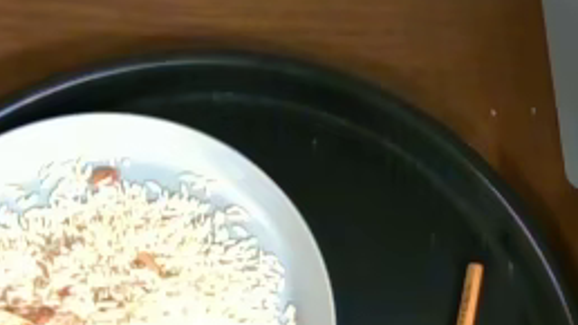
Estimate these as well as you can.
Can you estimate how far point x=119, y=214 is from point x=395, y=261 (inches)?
5.3 in
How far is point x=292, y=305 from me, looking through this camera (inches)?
13.3 in
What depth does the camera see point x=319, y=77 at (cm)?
36.9 cm
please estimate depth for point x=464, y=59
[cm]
41.3 cm
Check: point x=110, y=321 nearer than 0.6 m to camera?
Yes
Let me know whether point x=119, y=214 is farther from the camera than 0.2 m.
Yes
